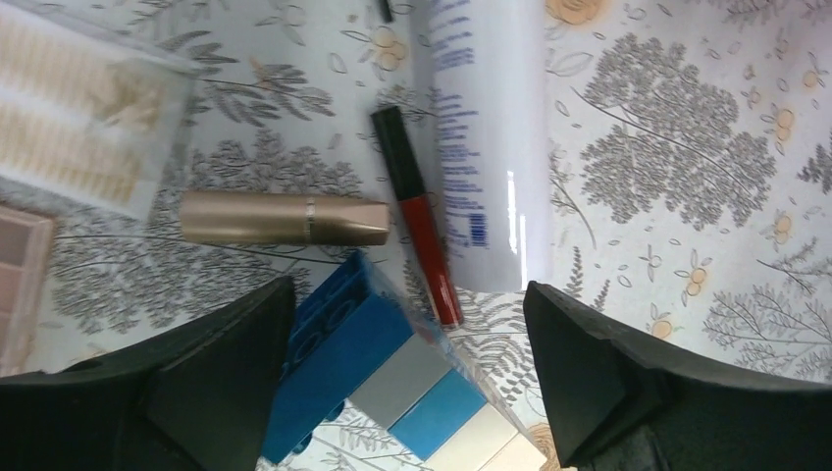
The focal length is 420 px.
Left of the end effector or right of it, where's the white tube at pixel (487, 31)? Right
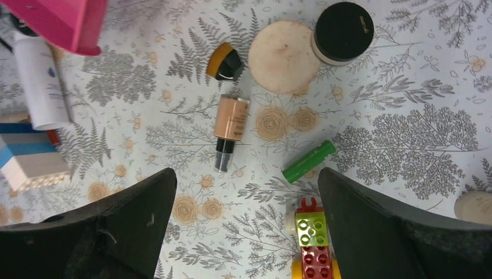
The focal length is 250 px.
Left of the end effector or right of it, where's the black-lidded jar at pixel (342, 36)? Right
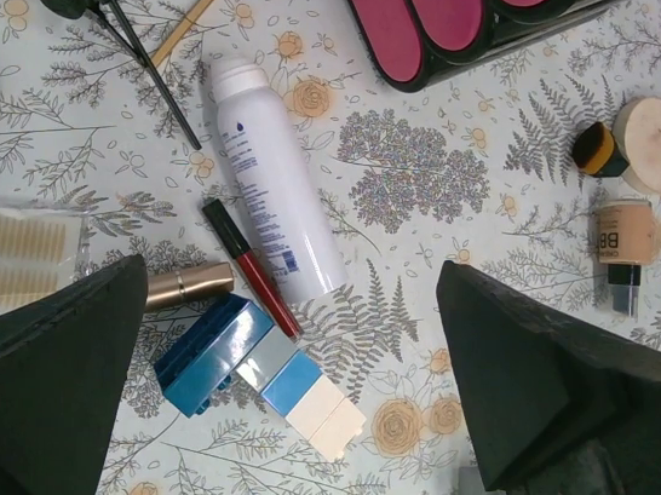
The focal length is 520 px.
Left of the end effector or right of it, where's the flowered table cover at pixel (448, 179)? Right
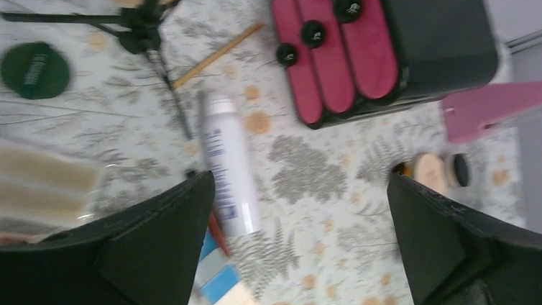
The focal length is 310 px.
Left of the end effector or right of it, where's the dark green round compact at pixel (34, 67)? Left
